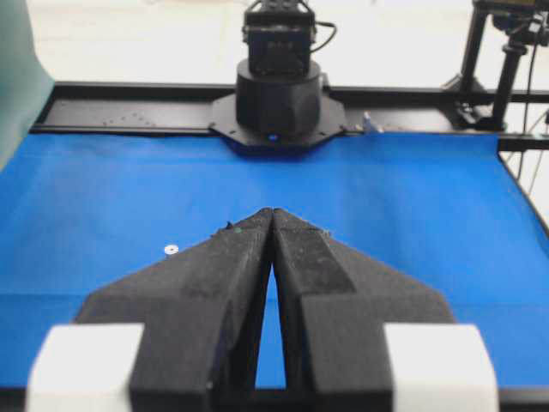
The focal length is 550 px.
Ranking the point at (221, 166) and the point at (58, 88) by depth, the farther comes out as the point at (58, 88).
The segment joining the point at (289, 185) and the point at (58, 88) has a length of 16.5 inches.
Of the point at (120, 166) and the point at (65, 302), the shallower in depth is the point at (65, 302).
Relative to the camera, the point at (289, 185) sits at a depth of 24.4 inches.
